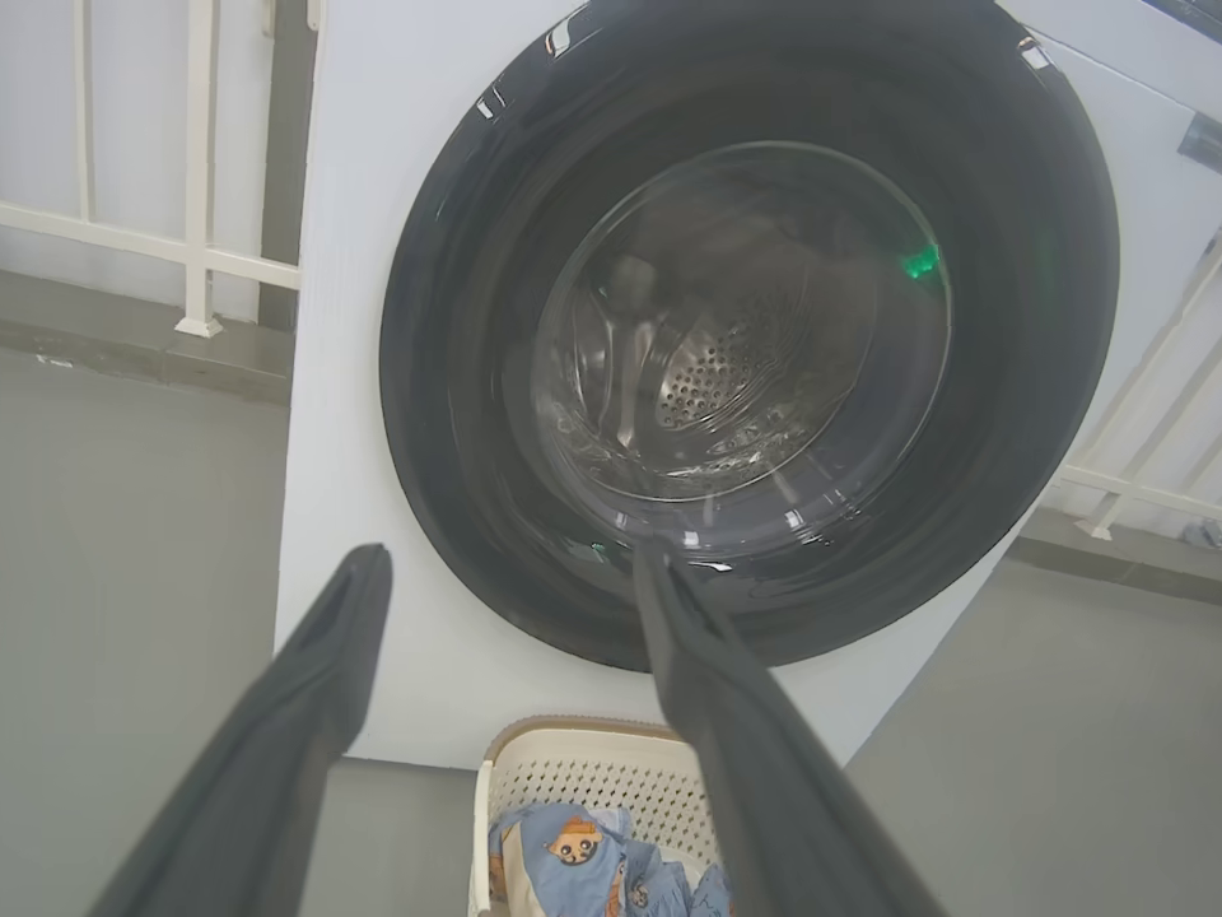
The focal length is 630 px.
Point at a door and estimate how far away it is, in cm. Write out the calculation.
Position in the image: (480, 420)
Opposite edges: (381, 334), (1109, 334)
Span in pixels = 1109 - 381 = 728 px
Physical span ≈ 46.8 cm
Distance = focal length × physical span / span in pixels = 630 × 46.8 / 728 = 40.5 cm
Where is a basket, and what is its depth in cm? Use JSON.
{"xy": [556, 783], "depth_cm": 58.5}
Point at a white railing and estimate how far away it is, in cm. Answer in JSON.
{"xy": [93, 232], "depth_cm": 115.1}
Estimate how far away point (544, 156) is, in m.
0.342
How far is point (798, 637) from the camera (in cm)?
50.9
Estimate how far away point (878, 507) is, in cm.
48.2
